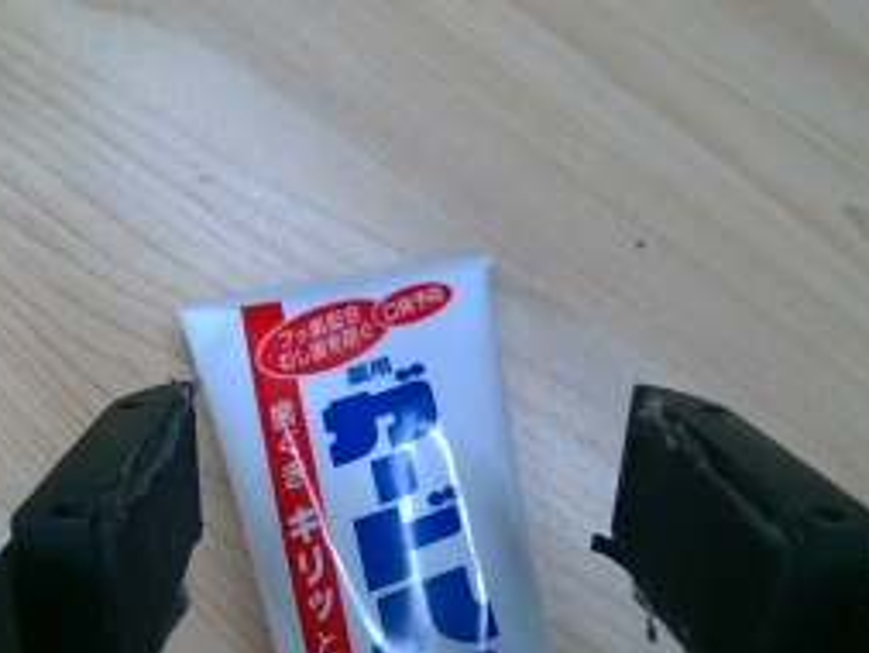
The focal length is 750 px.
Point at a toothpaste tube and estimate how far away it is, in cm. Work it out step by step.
Location: (348, 366)
Edge pixels: (257, 584), (528, 537)
Size in pixels = sqrt((528 - 257)^2 + (584 - 537)^2) = 275 px
Real size ≈ 4.6 cm
Depth = focal length * real size / size in pixels = 750 * 4.6 / 275 = 12.5 cm
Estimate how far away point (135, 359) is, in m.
0.149
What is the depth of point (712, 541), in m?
0.079
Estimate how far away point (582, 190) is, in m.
0.166
